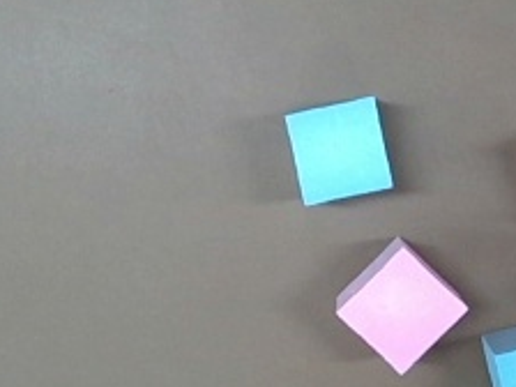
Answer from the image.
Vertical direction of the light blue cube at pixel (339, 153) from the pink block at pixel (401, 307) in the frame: up
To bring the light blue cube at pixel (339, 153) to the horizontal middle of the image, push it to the left.
